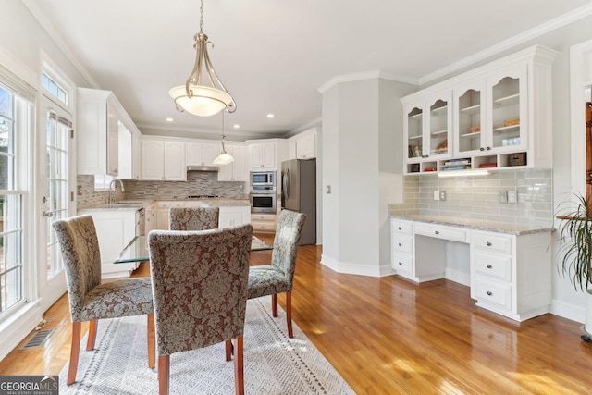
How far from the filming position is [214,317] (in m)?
1.43

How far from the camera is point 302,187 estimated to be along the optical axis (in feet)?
18.6

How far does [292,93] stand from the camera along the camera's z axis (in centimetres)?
449

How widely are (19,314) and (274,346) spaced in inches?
74.7

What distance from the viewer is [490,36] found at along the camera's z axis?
9.33ft

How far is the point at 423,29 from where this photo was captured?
2.70m

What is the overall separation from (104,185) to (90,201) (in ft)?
3.18

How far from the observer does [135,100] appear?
475cm

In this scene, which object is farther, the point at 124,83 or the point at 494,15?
the point at 124,83

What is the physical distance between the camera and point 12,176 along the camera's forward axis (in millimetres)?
2258

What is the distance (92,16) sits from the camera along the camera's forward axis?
247cm

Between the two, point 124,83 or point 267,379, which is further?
point 124,83

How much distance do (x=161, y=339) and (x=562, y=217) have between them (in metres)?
3.16

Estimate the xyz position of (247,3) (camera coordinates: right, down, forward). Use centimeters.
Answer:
(-38, -153, 229)

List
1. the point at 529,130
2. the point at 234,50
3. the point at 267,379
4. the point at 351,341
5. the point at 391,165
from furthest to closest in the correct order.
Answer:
1. the point at 391,165
2. the point at 234,50
3. the point at 529,130
4. the point at 351,341
5. the point at 267,379

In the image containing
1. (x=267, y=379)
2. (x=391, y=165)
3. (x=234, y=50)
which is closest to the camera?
(x=267, y=379)

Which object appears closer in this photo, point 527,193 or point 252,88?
point 527,193

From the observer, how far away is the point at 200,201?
6488 millimetres

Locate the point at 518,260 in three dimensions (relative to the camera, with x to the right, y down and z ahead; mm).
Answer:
(1858, 525, 2432)

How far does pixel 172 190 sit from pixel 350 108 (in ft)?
16.0

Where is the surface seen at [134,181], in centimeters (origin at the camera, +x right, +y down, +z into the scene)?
(-366, -36, 660)

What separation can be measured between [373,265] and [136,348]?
273cm

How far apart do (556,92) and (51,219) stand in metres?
4.88
